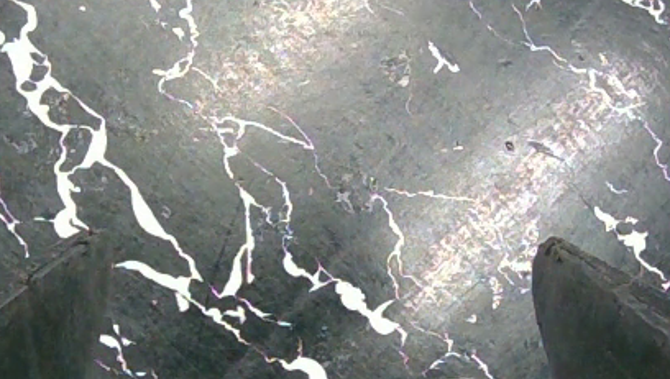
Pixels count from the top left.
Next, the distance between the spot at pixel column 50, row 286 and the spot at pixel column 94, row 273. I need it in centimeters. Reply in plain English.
In the real scene, the spot at pixel column 50, row 286 and the spot at pixel column 94, row 273 are separated by 2.4 centimeters, point to point.
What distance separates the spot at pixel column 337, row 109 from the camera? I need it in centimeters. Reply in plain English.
Looking through the camera, the spot at pixel column 337, row 109 is about 28.3 centimeters away.
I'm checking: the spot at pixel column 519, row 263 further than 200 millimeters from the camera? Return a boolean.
true
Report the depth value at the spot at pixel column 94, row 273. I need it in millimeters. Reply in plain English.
The spot at pixel column 94, row 273 is at a depth of 142 millimeters.
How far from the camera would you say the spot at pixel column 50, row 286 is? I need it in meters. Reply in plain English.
The spot at pixel column 50, row 286 sits 0.119 meters from the camera.
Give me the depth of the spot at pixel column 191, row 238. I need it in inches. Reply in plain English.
The spot at pixel column 191, row 238 has a depth from the camera of 11.0 inches.
